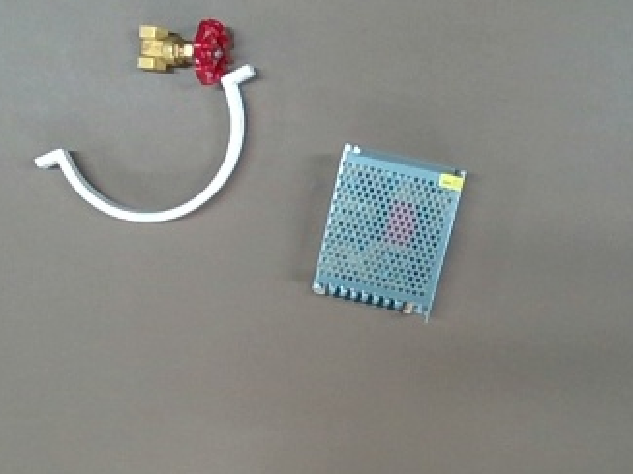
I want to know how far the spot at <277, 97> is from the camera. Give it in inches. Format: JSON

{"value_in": 25.1}

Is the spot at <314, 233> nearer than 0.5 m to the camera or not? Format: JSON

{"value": false}

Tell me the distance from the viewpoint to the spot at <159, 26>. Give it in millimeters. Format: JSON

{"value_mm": 632}

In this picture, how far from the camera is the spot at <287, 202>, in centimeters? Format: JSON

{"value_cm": 64.8}

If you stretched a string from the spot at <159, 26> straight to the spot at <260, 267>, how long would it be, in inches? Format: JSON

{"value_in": 8.7}

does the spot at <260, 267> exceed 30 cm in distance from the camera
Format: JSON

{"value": true}

